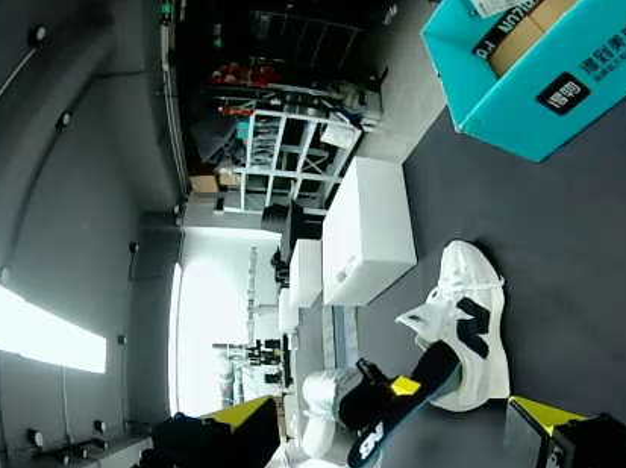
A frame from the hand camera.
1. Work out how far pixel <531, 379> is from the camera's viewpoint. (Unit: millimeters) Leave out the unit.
336
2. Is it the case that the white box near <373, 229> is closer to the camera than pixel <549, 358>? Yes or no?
no
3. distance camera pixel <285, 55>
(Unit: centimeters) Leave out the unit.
517.9
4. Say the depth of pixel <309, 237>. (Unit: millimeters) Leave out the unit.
3936
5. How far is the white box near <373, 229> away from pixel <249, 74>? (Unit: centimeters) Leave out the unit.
322.5
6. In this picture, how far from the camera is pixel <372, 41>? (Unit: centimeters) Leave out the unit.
416.8
